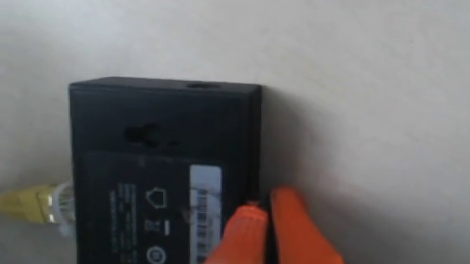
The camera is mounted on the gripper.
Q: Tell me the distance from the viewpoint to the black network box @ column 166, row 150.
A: About 0.11 m.
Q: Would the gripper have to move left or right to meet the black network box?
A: Left.
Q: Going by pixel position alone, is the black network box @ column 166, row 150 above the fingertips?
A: Yes.
